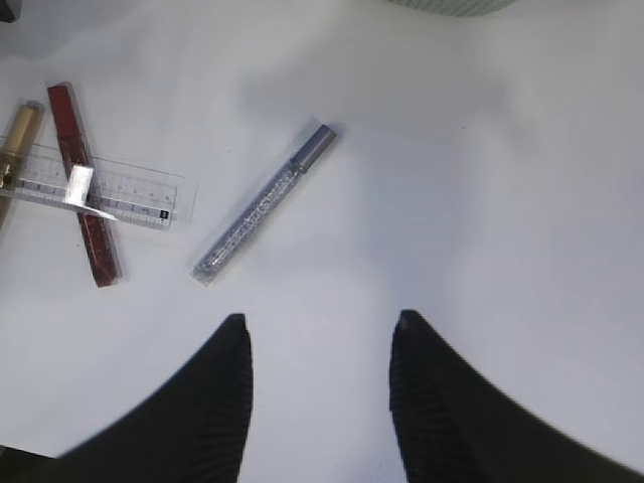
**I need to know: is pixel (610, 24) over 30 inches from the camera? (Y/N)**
N

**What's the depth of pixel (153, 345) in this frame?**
13.0 inches

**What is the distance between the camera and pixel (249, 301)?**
12.9 inches

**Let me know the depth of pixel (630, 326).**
12.8 inches

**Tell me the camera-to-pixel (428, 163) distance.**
12.6 inches

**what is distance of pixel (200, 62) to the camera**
12.5 inches

